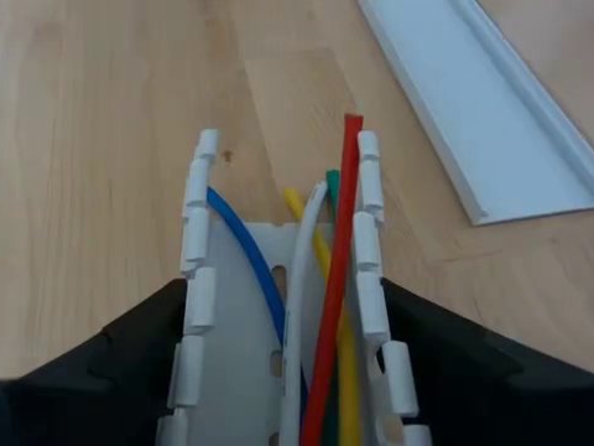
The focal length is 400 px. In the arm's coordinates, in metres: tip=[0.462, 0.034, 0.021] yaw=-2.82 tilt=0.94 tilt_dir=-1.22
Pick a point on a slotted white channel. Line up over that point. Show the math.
Slotted white channel: pixel (202, 310)
Going straight down, the gripper lands at: (283, 313)
Error right in the image: about -0.019 m
Error up in the image: about -0.013 m
Image right, in the arm's axes = (cos(yaw), sin(yaw)) = (cos(-2.82), sin(-2.82)) = (-0.949, -0.316)
Image up, in the arm's axes = (-sin(yaw), cos(yaw)) = (0.316, -0.949)
Move = error right * image right + error up * image up = -0.019 * (-0.949, -0.316) + (-0.013) * (0.316, -0.949) = (0.014, 0.018) m
Goal = tip + move = (0.462, 0.034) + (0.014, 0.018) = (0.476, 0.052) m
Distance to move = sqrt(0.014^2 + 0.018^2) = 0.023 m
Lined up to begin with (within 0.02 m)? 0.023 >= 0.02, so no
